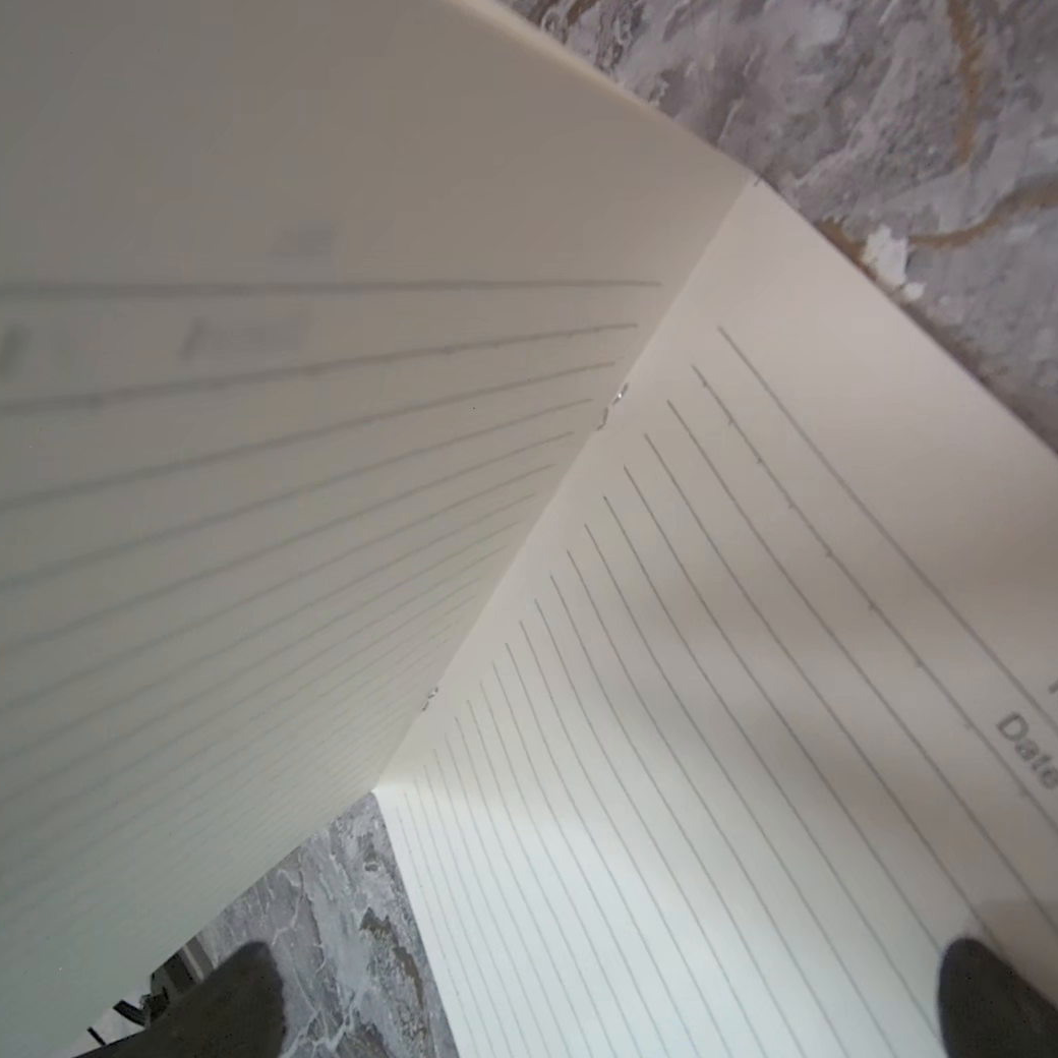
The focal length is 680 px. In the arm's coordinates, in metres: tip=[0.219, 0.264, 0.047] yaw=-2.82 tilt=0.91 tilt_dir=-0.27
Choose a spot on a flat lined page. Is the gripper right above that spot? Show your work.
Flat lined page: pixel (736, 732)
Spot straight below the gripper: (776, 903)
Gap right in the picture ≈ -0.009 m
Gap up in the picture ≈ 0.027 m
Picture right, in the arm's axes = (cos(yaw), sin(yaw)) = (cos(-2.82), sin(-2.82)) = (-0.949, -0.316)
Picture up, in the arm's axes = (-sin(yaw), cos(yaw)) = (0.316, -0.949)
Move = gap right × picture right + gap up × picture up = -0.009 × (-0.949, -0.316) + 0.027 × (0.316, -0.949) = (0.017, -0.023) m
Target = tip + move = (0.219, 0.264) + (0.017, -0.023) = (0.236, 0.241) m
Distance to move = √(0.017² + (-0.023)²) = 0.029 m
Lined up (within 0.02 m)? 0.029 ≥ 0.02, so no
